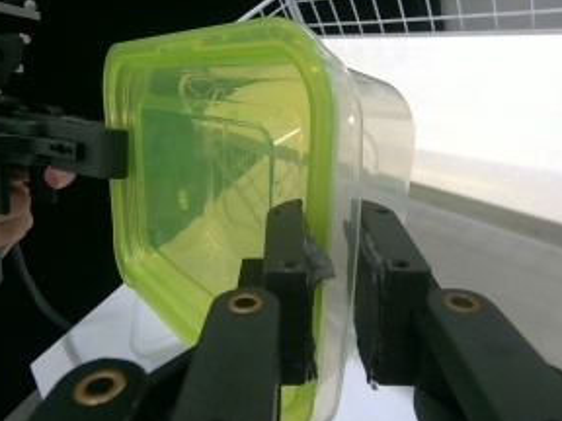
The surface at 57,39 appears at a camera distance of 103 cm.
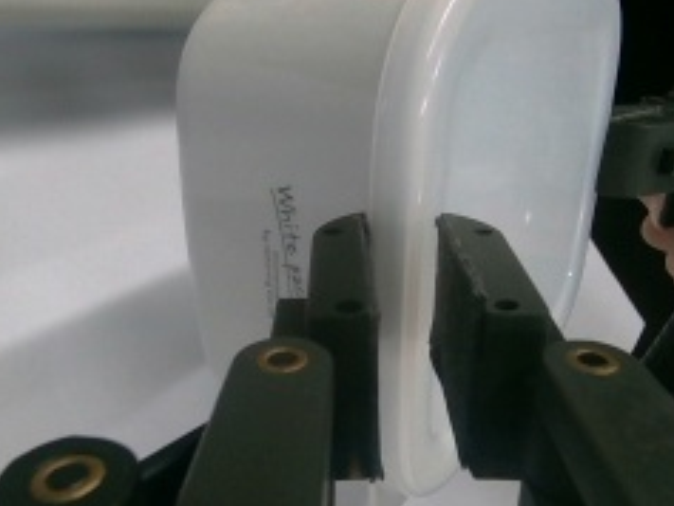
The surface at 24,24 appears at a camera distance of 24 cm.
